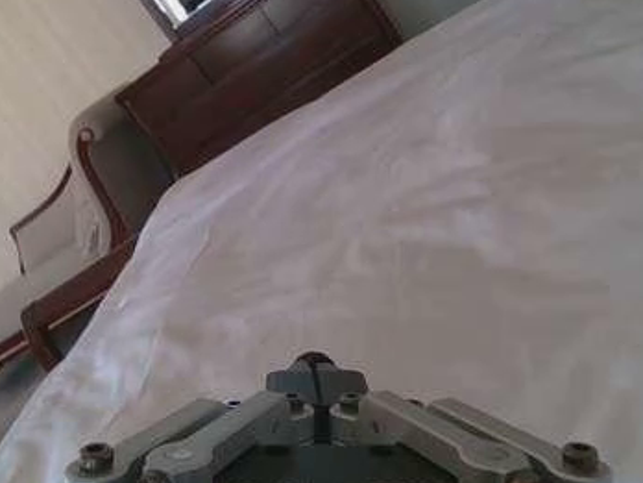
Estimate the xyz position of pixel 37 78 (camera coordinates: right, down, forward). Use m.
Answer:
(-1.429, -0.822, 3.530)

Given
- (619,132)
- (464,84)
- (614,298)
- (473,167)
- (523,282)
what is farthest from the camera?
(464,84)

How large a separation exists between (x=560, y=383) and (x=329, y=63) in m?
2.652

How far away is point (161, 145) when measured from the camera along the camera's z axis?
3.148 metres

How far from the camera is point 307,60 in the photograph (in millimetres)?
2949

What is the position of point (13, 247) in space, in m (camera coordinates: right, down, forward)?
(-1.722, 0.030, 3.946)

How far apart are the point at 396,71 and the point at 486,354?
878 mm

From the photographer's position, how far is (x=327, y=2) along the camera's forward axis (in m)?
2.850

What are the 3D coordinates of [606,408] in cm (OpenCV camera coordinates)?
(15.1, 8.8, 39.5)

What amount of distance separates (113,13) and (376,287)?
314.5 centimetres

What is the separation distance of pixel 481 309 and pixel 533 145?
209 mm

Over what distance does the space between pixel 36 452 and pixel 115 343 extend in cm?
19.2

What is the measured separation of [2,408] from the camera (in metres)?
3.440

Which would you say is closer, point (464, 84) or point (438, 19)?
point (464, 84)

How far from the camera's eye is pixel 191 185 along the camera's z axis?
4.998ft

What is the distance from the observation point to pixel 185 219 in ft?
4.276

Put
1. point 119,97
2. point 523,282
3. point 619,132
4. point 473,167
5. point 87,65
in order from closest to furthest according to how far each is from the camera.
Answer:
point 523,282
point 619,132
point 473,167
point 119,97
point 87,65

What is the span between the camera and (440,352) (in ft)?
1.683

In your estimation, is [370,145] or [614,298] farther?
[370,145]

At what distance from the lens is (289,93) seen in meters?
3.009

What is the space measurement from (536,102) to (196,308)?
44.3cm

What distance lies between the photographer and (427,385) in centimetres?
49.2
